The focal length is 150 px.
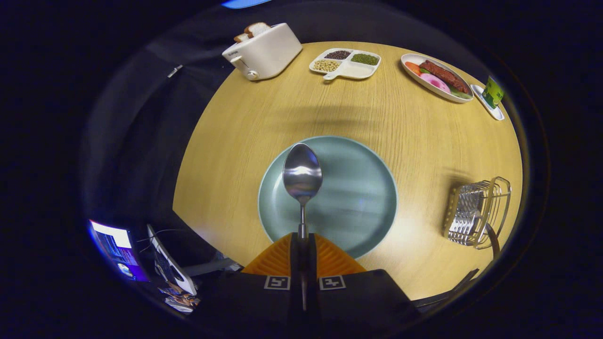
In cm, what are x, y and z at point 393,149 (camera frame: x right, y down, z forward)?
(13.9, -4.9, 21.2)

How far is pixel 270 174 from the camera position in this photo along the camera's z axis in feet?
0.796

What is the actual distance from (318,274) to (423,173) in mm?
221

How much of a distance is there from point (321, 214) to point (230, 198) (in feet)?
0.649

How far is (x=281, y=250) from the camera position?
0.106 metres

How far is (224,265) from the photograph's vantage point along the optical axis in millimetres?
990

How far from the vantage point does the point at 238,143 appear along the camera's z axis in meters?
0.322

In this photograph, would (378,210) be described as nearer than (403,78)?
Yes

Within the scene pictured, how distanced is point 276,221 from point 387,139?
237 millimetres

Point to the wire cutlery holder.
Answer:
(476, 213)

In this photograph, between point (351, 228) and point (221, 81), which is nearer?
point (351, 228)

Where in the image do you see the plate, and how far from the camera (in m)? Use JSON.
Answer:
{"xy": [372, 207], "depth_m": 0.201}

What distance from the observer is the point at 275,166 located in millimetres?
242

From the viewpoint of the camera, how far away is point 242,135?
32.3 centimetres

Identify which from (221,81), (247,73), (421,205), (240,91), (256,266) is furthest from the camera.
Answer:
(221,81)

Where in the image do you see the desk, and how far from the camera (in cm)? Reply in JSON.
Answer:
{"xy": [264, 127], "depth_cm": 30.7}

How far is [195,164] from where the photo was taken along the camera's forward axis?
0.371 m

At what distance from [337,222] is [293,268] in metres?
0.146

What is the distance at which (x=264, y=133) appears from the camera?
0.989 feet

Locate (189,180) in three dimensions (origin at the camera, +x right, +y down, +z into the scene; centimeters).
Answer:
(-34.5, 1.6, 36.7)

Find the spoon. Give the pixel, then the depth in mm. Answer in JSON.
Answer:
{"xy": [302, 174], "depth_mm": 153}
